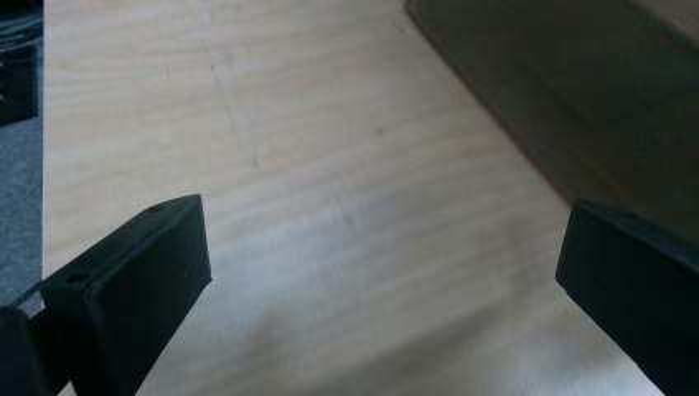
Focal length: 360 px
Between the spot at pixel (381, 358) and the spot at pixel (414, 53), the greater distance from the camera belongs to the spot at pixel (414, 53).
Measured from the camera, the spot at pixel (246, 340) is 11 centimeters away.
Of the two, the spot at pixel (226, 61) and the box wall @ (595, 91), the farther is the spot at pixel (226, 61).
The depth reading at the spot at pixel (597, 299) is 8 centimeters.
